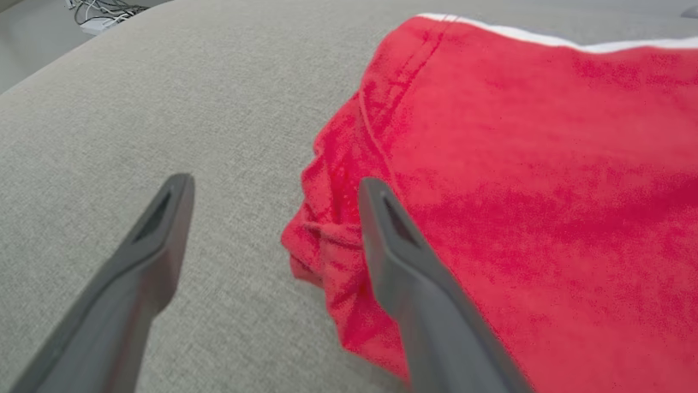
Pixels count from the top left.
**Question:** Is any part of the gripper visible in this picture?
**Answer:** Yes, two grey fingers.

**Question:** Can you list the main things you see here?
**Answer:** Red fabric, a grey surface, gripper fingers and some cables.

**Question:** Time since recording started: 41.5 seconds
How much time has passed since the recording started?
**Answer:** 41.5 seconds have passed since the recording started.

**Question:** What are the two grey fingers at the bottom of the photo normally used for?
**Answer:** They are normally used for grasping and holding objects.

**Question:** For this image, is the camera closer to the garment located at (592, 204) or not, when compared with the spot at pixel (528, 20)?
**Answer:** yes

